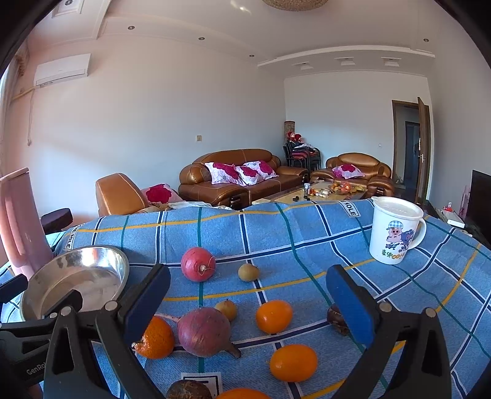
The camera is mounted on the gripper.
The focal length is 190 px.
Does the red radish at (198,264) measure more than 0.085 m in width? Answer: Nope
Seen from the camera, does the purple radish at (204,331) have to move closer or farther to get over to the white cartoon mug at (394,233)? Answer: Farther
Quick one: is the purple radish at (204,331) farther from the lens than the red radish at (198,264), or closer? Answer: Closer
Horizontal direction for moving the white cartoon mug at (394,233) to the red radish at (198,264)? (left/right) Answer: Left
